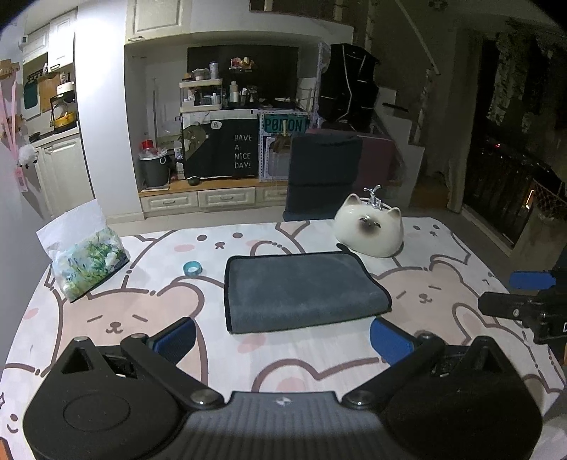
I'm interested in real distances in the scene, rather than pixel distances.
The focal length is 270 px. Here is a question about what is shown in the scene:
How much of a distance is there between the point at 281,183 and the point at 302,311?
1865 millimetres

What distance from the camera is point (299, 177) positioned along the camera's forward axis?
1254mm

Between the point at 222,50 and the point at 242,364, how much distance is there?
7.636 feet

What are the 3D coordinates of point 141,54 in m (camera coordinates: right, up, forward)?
(-1.166, 1.685, 1.453)

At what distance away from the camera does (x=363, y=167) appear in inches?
76.34

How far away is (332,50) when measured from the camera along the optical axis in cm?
146.8

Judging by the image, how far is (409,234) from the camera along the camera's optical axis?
0.703 m

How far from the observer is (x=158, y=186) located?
6.556ft

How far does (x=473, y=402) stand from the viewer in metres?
0.047

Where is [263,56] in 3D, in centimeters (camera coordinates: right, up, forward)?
(-16.3, 172.1, 176.4)

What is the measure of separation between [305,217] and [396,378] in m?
1.299

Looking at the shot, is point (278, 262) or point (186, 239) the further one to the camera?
point (186, 239)

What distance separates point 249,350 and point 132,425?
371mm

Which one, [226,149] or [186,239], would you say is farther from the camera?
[226,149]

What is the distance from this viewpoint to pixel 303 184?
128.6 centimetres

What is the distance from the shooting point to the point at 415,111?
75.80 inches

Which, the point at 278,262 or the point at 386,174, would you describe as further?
the point at 386,174
